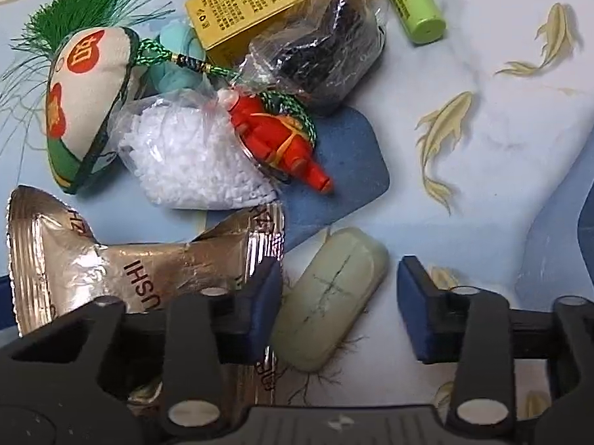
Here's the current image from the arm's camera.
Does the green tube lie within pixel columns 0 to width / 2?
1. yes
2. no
2
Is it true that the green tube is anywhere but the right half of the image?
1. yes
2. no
2
